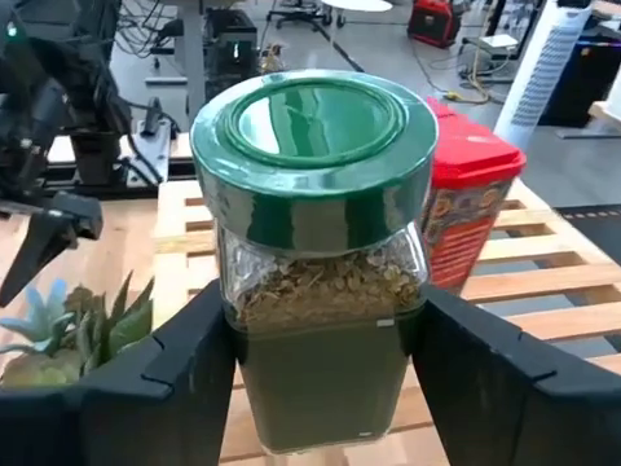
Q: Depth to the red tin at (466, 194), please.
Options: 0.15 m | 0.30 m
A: 0.15 m
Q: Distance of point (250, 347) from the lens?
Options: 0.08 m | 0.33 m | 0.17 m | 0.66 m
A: 0.08 m
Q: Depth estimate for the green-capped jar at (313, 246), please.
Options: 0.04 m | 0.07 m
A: 0.07 m
